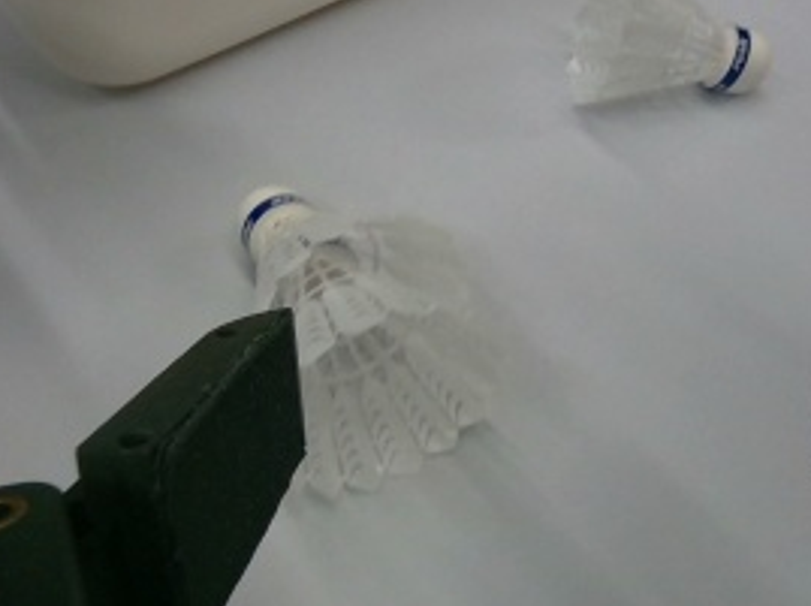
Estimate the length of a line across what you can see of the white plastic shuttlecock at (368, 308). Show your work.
True size ≈ 7.2 cm
Opposite edges: (349, 221), (405, 471)
Size in the image = sqrt((405 - 349)^2 + (471 - 221)^2) = 256 px
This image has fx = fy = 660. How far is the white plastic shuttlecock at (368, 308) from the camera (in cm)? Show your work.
Depth = focal length * true size / size in the image = 660 * 7.2 / 256 = 18.6 cm
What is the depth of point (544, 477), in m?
0.186
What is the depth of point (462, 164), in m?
0.255
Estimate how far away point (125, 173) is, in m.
0.246
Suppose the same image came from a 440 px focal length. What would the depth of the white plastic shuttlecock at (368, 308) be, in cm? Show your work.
Depth = focal length * true size / size in the image = 440 * 7.2 / 256 = 12.4 cm
